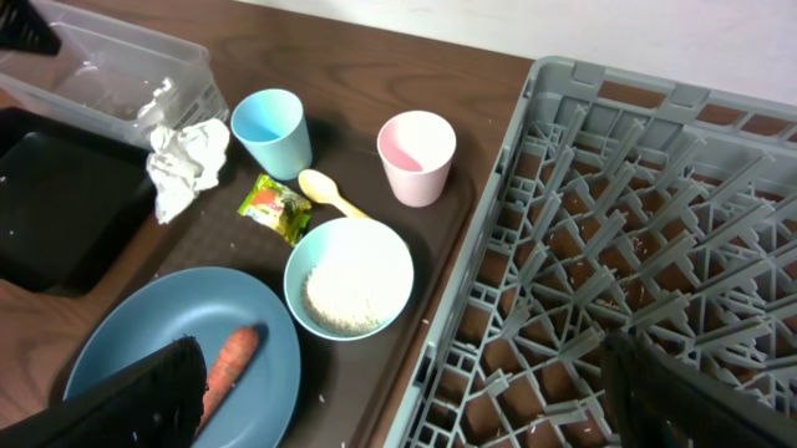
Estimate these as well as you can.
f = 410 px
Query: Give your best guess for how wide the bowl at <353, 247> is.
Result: 12 centimeters
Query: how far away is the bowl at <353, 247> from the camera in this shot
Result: 41 centimeters
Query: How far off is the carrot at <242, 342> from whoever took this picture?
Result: 37 centimeters
